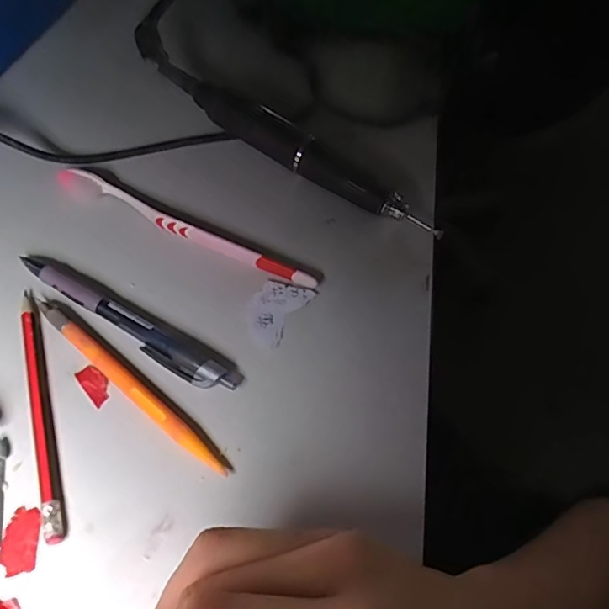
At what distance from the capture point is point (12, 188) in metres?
0.318

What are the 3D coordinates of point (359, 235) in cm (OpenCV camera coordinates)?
(3.4, -4.3, 32.1)

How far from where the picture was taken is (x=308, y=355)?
27.8cm

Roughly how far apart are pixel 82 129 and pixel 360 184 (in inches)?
7.71

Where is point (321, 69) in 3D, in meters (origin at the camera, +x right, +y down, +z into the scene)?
(0.013, -0.182, 0.402)

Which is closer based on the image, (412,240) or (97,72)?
(412,240)

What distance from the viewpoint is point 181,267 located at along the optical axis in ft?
0.977

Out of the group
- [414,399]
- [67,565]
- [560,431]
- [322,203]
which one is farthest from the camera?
[560,431]

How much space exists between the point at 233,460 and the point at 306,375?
0.186 ft

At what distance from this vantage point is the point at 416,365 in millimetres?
274

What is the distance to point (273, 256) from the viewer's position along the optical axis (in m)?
0.304

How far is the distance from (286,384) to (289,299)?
5.1 cm

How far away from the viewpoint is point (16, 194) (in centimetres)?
31.6

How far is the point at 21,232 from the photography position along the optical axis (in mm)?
303

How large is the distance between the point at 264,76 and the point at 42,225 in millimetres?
198

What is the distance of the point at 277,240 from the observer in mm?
316

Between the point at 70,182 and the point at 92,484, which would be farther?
the point at 70,182

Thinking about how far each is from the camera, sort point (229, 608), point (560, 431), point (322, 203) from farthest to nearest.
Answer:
1. point (560, 431)
2. point (322, 203)
3. point (229, 608)

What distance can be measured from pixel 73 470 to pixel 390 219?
0.725 feet

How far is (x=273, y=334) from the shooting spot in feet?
0.920

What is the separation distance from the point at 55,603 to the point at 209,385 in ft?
0.356

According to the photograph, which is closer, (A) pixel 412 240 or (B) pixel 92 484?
(B) pixel 92 484

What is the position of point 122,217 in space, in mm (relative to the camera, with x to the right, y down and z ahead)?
(-110, -53, 315)
